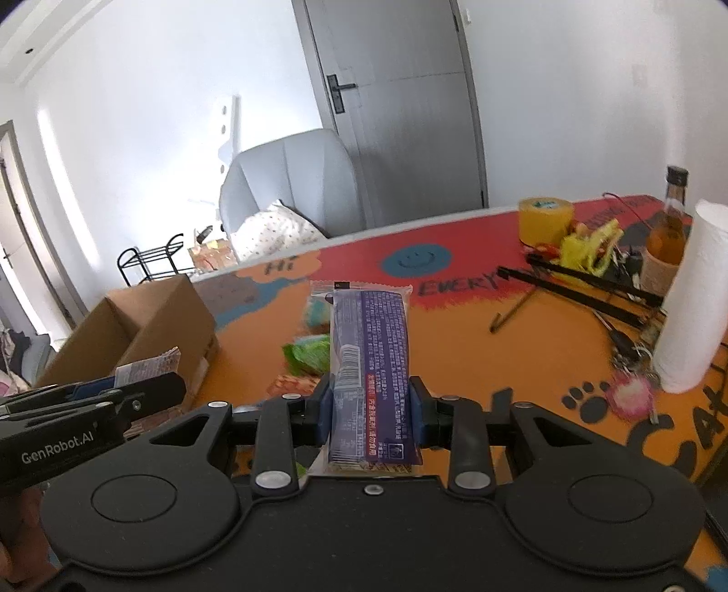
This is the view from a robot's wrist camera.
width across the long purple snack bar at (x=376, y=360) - 3 cm
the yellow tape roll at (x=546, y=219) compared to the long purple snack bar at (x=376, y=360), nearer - the long purple snack bar
